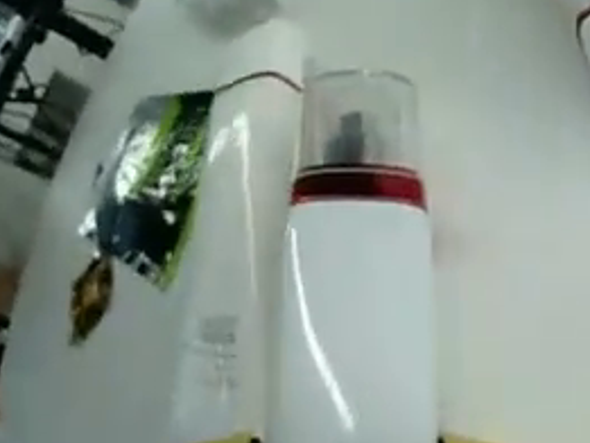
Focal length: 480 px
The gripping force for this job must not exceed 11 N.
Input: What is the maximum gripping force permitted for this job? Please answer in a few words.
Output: 11 N at most.
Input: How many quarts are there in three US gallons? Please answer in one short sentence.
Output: There are 12 quarts in three US gallons.
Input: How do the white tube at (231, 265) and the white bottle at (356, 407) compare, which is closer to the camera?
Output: white bottle
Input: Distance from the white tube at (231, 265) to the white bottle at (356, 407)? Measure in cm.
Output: 10.2
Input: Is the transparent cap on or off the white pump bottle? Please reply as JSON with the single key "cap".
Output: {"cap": "on"}
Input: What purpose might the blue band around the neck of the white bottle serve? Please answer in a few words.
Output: The band is red, not blue.
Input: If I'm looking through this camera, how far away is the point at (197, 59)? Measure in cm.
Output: 33.2
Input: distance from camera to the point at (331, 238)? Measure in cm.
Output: 10.8
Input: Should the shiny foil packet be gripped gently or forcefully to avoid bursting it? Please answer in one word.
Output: Gently
